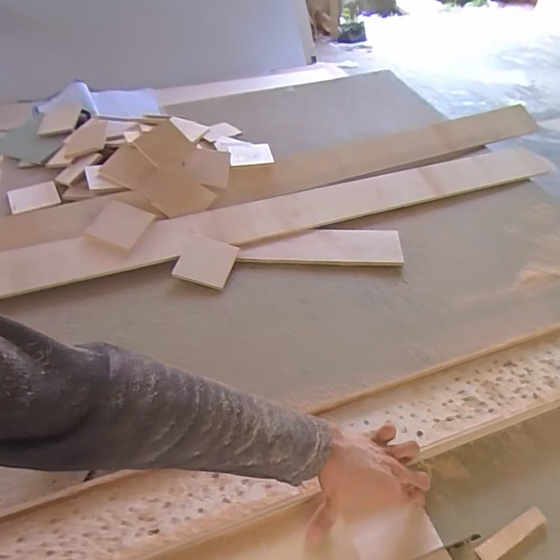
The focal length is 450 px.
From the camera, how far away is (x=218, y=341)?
2.478ft

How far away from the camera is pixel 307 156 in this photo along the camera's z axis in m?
1.016

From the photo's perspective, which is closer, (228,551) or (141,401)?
(141,401)

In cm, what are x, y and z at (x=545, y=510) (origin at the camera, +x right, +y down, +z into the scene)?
(33.1, 28.7, 55.9)

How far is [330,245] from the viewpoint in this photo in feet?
2.917

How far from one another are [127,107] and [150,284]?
760mm

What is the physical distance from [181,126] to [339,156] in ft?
1.259

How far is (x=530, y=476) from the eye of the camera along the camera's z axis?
0.589 metres

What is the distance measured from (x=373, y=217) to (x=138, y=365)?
0.692 m

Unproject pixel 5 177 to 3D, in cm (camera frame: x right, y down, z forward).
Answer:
(-66.8, -25.1, 109.2)

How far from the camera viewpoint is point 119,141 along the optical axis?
39.80 inches

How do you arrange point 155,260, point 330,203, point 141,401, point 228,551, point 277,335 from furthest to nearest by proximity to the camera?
point 330,203 > point 155,260 > point 277,335 > point 228,551 > point 141,401

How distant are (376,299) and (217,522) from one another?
0.448 metres

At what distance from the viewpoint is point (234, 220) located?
907mm

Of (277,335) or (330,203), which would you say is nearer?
(277,335)

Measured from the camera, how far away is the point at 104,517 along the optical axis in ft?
1.768

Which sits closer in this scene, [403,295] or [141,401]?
[141,401]

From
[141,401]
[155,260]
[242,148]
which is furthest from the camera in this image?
[242,148]

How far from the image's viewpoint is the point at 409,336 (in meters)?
0.758

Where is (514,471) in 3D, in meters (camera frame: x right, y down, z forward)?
(0.311, 0.254, 0.595)

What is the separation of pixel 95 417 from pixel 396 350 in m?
0.516

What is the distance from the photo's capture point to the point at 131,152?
960mm

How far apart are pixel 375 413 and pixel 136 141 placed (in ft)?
2.394
